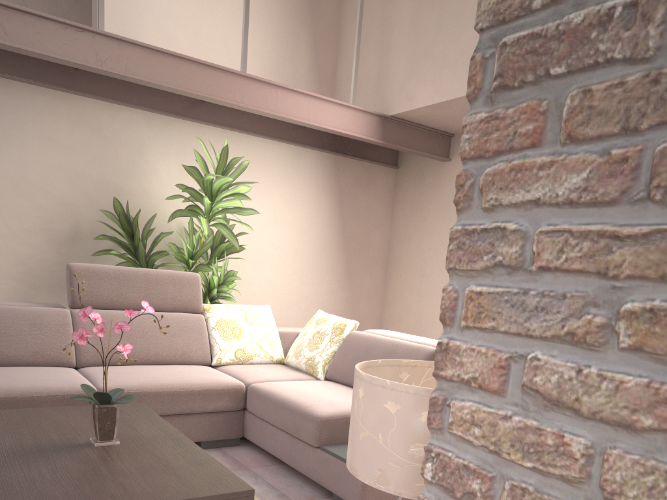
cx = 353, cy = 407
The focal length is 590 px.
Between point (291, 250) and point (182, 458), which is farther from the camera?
point (291, 250)

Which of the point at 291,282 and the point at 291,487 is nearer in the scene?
the point at 291,487

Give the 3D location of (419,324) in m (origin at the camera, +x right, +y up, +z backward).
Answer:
(0.60, 0.76, -5.37)

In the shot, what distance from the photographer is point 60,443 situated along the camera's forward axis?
2075 mm

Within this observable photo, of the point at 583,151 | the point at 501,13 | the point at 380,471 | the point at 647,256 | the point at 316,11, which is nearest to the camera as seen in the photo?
the point at 647,256

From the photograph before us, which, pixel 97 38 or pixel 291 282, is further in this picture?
pixel 291 282

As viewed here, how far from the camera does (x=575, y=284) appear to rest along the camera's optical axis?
0.68 metres

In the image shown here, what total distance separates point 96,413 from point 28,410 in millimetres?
609

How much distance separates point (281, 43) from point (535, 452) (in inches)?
199

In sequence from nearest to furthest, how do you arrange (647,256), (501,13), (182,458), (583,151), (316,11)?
(647,256), (583,151), (501,13), (182,458), (316,11)

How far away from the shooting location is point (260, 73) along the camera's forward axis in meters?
4.70

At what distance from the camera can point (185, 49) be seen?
435 centimetres

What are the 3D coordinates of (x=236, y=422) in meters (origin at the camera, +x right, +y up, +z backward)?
(-0.67, -0.08, -3.35)

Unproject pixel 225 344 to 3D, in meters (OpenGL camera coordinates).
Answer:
(-0.81, 0.40, -3.75)

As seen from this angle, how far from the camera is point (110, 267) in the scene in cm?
348

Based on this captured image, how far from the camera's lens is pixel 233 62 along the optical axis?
4564mm

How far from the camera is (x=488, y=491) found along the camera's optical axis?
2.63 feet

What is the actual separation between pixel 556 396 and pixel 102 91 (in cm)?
439

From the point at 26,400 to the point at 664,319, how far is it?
2.78 m

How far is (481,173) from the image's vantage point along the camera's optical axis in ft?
2.58

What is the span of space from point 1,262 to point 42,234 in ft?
1.04

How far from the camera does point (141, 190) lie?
4308 millimetres

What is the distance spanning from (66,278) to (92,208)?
104cm
